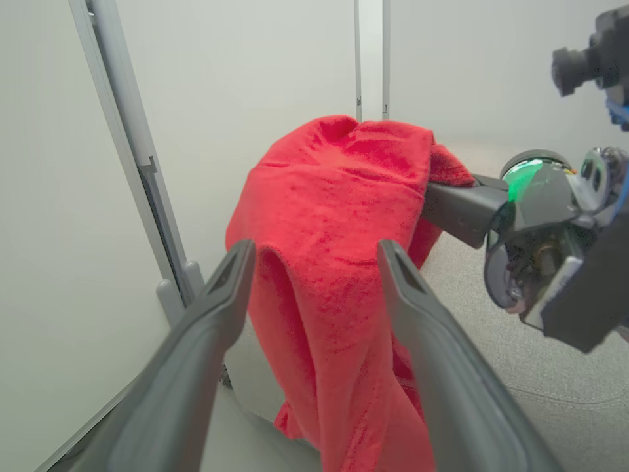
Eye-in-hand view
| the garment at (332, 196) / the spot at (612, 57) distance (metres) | 0.107 |
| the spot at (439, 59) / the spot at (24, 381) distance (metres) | 1.466 |
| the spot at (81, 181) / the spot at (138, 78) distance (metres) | 0.217 |
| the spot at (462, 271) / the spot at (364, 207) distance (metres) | 0.359 |
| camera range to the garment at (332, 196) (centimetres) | 13.4 |
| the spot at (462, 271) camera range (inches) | 17.1 |
